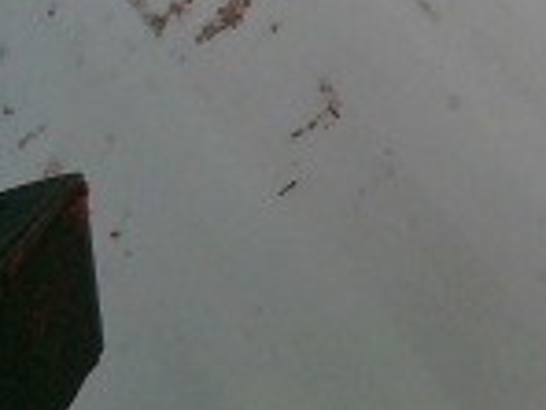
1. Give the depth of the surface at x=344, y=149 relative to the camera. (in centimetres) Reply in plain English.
The surface at x=344, y=149 sits 22.8 cm from the camera.
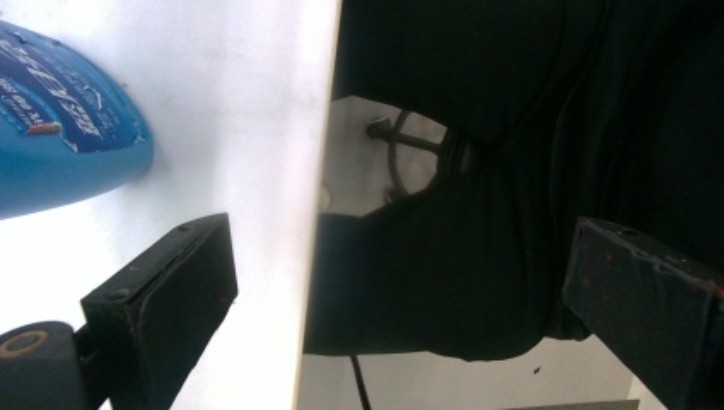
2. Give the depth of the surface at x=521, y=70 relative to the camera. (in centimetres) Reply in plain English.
The surface at x=521, y=70 sits 34.6 cm from the camera.
